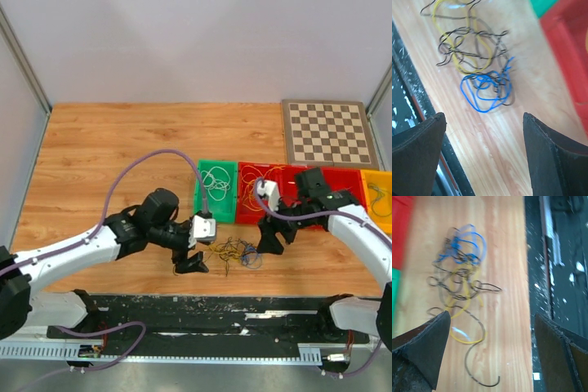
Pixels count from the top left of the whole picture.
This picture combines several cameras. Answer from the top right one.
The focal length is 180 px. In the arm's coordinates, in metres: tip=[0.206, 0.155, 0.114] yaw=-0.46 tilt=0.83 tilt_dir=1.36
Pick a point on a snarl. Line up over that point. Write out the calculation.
Snarl: pixel (476, 61)
Where the gripper would land: (505, 103)
Error right in the picture: about -0.044 m
Error up in the picture: about 0.061 m
Picture right, in the arm's axes = (cos(yaw), sin(yaw)) = (cos(-0.46), sin(-0.46)) = (0.896, -0.444)
Picture up, in the arm's axes = (-sin(yaw), cos(yaw)) = (0.444, 0.896)
Move = error right * picture right + error up * picture up = -0.044 * (0.896, -0.444) + 0.061 * (0.444, 0.896) = (-0.012, 0.074) m
Goal = tip + move = (0.206, 0.155) + (-0.012, 0.074) = (0.194, 0.229) m
Length of the move = sqrt((-0.012)^2 + 0.074^2) = 0.075 m
Already lined up (within 0.02 m)? 0.075 >= 0.02, so no
